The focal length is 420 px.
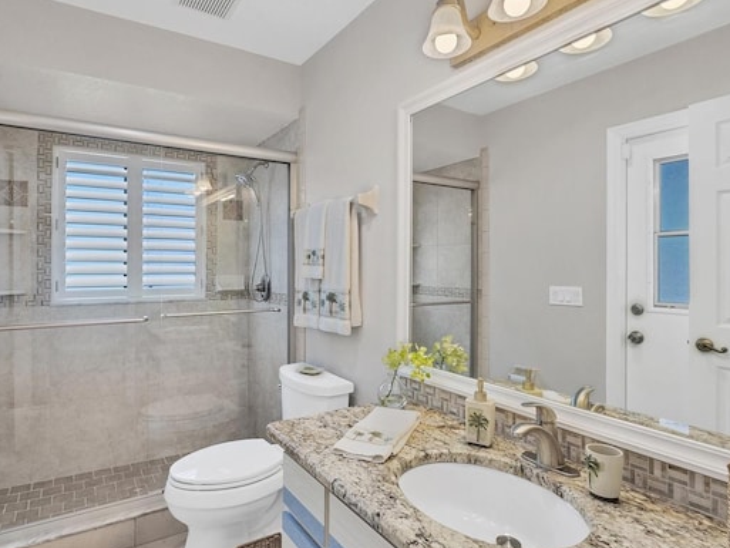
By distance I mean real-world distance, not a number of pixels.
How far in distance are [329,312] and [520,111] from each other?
113cm

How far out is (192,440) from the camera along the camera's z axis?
2.57 m

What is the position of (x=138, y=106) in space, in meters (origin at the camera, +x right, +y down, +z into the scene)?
(-1.23, -0.91, 2.20)

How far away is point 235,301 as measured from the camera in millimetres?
2606

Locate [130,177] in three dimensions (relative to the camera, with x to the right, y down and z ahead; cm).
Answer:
(-137, -56, 236)

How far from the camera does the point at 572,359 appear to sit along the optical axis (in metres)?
1.17

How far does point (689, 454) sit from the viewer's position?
0.90 m

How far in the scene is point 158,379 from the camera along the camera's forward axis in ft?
8.31

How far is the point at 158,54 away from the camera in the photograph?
204 centimetres

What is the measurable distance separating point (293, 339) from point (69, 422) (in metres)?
1.43

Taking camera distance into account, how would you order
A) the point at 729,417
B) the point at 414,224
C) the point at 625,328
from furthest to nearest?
the point at 414,224, the point at 625,328, the point at 729,417

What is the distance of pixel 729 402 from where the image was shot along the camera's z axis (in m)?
0.88

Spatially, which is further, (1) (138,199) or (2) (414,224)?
(1) (138,199)

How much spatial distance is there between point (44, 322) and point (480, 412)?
237cm

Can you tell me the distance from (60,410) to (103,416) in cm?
23

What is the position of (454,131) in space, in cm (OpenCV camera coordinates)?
(31, -50, 151)

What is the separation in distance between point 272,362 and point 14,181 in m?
1.74

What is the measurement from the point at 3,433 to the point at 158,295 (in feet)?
3.60

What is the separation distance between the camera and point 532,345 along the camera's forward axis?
1272 mm

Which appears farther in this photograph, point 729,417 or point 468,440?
point 468,440

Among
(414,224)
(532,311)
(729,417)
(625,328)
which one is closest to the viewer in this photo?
(729,417)

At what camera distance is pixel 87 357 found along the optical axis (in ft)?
7.93

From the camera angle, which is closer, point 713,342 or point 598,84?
point 713,342
